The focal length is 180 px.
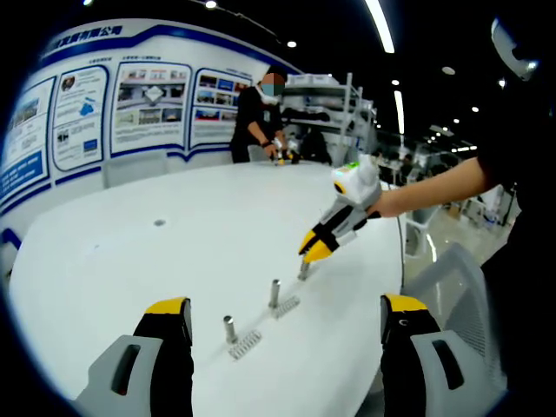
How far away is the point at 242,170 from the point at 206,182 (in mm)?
340

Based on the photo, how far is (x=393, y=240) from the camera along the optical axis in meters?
0.52

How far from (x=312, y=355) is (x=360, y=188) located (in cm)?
25.7

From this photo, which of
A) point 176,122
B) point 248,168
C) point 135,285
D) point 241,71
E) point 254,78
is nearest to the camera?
point 135,285

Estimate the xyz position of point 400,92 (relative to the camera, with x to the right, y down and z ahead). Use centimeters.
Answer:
(311.7, -319.5, 335.3)

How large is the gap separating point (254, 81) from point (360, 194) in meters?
2.92

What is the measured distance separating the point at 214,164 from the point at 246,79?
4.562ft

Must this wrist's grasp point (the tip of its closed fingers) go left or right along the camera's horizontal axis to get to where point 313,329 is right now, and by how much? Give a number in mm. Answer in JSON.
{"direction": "right", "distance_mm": 43}

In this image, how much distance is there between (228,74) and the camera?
1916 millimetres

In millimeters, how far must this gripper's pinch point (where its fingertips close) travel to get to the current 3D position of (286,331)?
165

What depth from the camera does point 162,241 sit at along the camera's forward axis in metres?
0.38

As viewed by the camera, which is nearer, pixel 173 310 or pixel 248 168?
pixel 173 310

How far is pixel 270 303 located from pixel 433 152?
5.55 m

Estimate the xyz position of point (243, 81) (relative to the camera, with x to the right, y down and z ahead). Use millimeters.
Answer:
(-572, -1936, 2160)

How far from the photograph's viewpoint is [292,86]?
7.450ft

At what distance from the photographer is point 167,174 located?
919 mm

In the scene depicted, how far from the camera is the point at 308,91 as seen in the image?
94.39 inches

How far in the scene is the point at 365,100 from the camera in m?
2.62

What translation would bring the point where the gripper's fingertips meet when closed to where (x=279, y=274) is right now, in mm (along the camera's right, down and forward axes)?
(-10, 62, 229)

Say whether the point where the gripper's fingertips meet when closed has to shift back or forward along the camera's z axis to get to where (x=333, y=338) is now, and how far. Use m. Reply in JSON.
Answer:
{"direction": "forward", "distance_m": 0.107}

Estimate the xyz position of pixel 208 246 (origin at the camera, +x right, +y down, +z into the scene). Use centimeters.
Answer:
(-16.9, 7.7, 39.5)

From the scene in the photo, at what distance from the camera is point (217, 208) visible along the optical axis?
0.58 m

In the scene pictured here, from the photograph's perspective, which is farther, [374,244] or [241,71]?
[241,71]

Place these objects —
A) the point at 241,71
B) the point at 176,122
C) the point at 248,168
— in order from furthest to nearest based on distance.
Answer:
the point at 241,71
the point at 176,122
the point at 248,168

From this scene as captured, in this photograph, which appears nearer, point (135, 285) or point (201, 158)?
point (135, 285)

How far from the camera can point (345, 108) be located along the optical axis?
1857mm

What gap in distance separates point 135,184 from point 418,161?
213.94 inches
